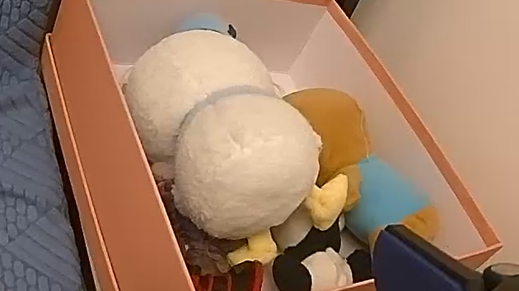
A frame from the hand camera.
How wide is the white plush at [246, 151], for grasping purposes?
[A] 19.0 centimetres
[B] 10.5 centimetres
B
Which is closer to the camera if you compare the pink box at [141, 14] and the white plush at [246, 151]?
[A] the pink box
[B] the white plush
B
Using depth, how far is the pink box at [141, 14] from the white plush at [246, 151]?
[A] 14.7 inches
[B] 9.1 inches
B
